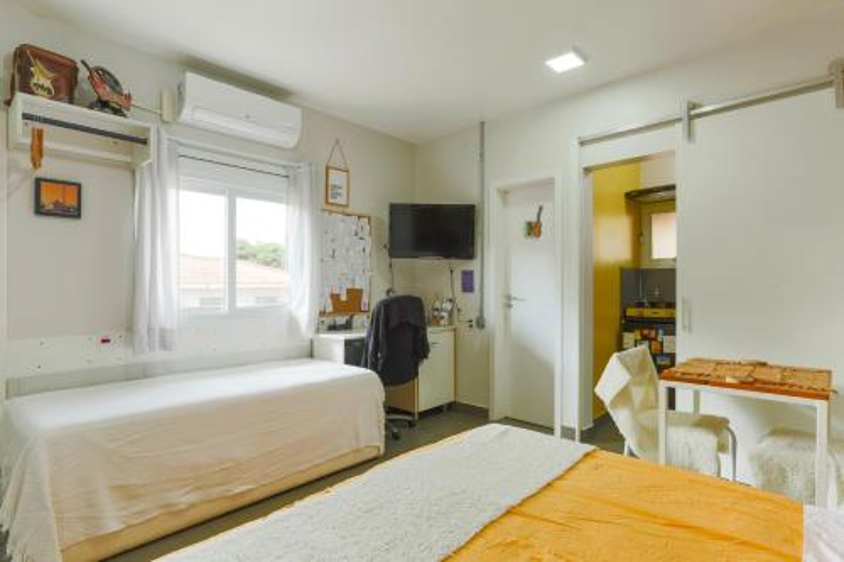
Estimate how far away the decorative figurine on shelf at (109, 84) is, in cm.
269.5
